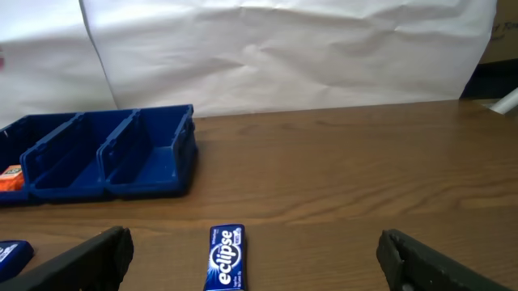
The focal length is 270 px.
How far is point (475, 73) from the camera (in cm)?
62.5
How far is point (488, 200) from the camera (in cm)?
34.2
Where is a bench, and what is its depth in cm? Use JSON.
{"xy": [364, 178], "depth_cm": 39.5}
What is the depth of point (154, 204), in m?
0.369
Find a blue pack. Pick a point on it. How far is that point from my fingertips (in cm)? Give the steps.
Where the fingertips would meet: at (258, 229), depth ≈ 9.9 cm
Blue pack: at (226, 257), depth ≈ 26.1 cm
Forward = object depth - fingertip depth = 26.1 - 9.9 = 16.2 cm
Right of the fingertips ≈ -3.1 cm
Down from the fingertips ≈ 7.8 cm
Distance = √(forward² + right² + down²) = √(16.2² + (-3.1)² + 7.8²) = 18.2 cm
